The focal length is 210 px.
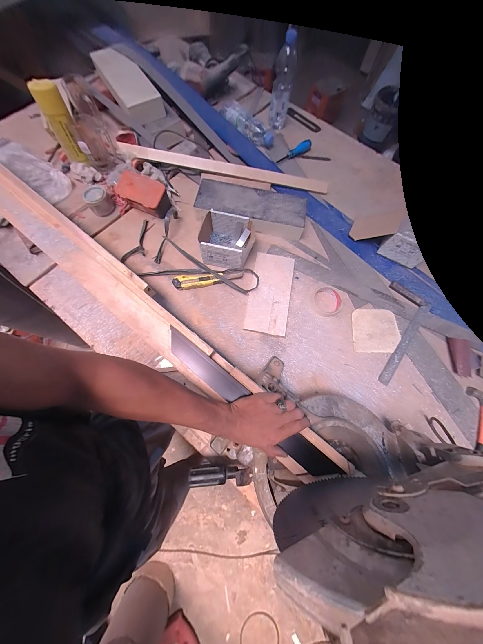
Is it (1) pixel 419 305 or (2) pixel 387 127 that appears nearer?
(1) pixel 419 305

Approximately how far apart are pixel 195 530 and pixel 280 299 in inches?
49.60

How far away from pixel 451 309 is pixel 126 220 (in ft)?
3.345

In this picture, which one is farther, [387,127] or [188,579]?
[387,127]

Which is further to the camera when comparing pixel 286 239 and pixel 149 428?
pixel 286 239

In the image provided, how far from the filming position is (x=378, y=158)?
78.1cm

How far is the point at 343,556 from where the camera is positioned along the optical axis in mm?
199

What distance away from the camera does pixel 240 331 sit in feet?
1.915

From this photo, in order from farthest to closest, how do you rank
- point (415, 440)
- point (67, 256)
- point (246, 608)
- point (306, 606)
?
point (246, 608) → point (67, 256) → point (415, 440) → point (306, 606)

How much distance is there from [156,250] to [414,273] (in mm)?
802

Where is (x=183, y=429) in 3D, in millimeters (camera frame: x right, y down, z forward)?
(-139, 257, 503)

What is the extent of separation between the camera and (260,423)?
38.1 centimetres

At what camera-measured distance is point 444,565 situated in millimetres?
156

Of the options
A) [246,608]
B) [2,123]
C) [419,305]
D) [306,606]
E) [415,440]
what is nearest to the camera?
[306,606]

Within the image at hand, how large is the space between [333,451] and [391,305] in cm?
46.3

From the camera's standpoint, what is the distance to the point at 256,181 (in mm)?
707

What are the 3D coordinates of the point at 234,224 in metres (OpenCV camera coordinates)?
(-0.019, -0.285, 0.614)

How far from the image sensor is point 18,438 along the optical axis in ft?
0.679

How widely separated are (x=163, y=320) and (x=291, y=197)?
544 millimetres

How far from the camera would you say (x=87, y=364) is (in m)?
0.265

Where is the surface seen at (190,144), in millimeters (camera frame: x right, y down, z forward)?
(-174, -605, 719)

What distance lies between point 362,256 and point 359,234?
2.72 inches

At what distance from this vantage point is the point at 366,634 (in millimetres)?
130
